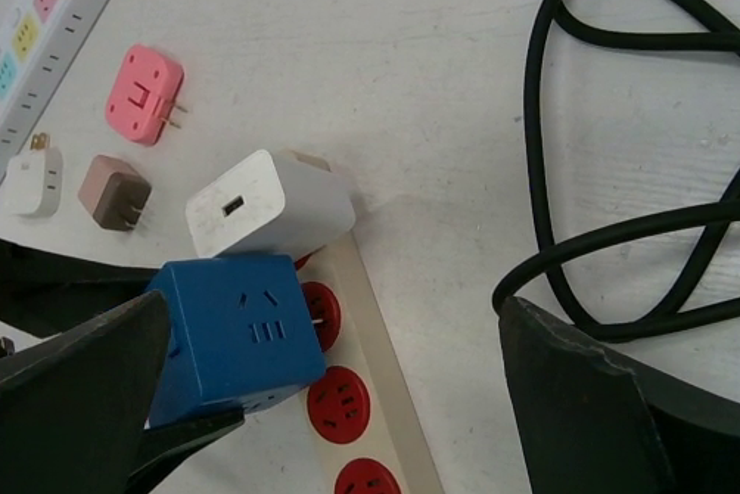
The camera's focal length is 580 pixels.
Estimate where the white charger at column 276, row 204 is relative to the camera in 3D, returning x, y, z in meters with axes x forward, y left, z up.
(0.236, 0.033, 0.017)

